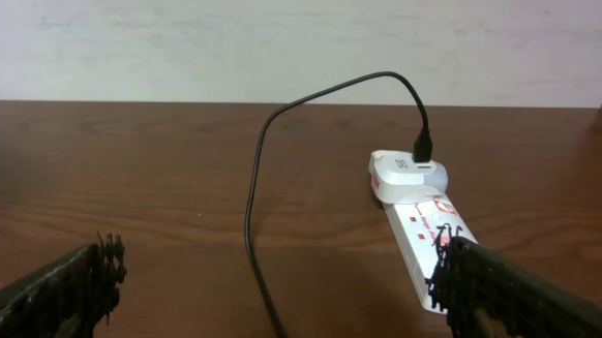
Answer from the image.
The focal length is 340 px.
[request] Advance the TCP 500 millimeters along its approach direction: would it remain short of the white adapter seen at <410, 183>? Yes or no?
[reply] no
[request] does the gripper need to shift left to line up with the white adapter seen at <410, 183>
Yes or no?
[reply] no
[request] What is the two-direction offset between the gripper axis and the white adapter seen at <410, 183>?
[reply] right 137 millimeters; down 93 millimeters
